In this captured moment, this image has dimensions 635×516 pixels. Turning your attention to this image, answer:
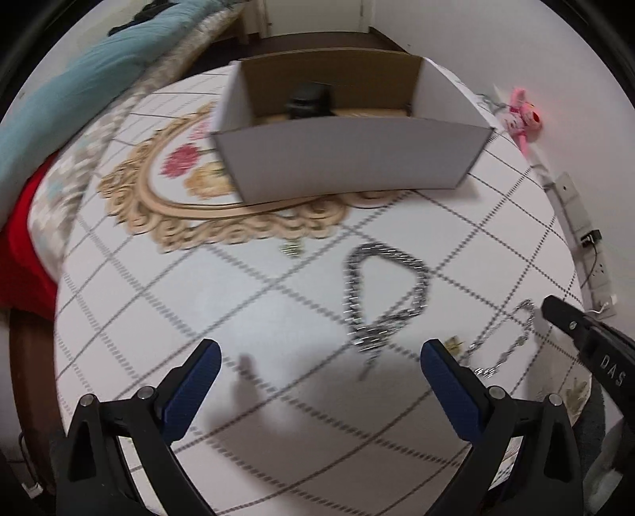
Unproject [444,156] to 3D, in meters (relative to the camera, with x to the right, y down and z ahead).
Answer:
(0.084, -0.076, 0.135)

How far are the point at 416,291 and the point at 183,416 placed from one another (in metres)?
0.140

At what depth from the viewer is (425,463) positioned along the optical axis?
0.348ft

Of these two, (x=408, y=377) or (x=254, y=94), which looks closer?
(x=408, y=377)

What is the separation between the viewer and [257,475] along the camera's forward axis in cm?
10.6

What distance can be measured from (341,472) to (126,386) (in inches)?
6.26

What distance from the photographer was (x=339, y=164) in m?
0.140

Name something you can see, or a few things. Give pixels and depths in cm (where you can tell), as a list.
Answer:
- white cardboard box (349, 167): 14.4 cm
- blue cover (72, 99)

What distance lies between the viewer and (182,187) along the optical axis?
176mm

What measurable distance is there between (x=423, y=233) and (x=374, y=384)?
0.342 feet

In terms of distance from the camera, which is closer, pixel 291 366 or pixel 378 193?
pixel 291 366

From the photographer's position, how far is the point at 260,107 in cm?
19.1

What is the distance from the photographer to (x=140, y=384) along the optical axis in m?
0.123

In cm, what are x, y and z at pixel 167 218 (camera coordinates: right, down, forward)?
(-12.3, -4.1, 16.6)

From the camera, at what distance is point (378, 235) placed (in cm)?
15.7

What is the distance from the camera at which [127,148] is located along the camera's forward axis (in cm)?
20.7

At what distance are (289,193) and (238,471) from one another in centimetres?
18.9

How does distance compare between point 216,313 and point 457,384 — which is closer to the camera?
point 457,384
